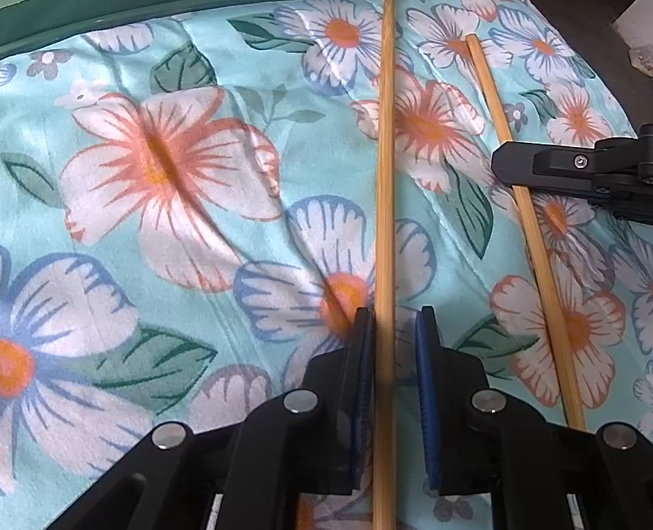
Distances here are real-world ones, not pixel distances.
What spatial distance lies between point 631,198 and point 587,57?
1804 millimetres

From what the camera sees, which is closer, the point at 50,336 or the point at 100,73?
the point at 50,336

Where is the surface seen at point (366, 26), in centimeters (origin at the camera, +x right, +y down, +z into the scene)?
(1.6, -11.0, 17.5)

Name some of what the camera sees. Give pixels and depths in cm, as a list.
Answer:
- floral cloth (44, 225): 9.7 cm

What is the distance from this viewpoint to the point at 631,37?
1.78 metres

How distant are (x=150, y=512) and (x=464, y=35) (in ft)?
0.78

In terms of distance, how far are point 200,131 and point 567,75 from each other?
22.7 cm

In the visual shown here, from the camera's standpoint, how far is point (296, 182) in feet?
0.43

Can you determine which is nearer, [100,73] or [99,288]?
[99,288]

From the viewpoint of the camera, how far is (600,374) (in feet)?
0.45

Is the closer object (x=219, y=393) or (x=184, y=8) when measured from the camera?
(x=219, y=393)

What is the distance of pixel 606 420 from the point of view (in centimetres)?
12.9

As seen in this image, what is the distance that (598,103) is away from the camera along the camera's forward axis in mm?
224

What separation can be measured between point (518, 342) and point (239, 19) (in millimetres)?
163

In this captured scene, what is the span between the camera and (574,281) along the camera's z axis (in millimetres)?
155

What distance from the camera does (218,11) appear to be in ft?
0.48

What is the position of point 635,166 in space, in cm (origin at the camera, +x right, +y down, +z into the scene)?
(10.4, -3.2, 11.4)

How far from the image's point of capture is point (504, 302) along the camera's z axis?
0.14m
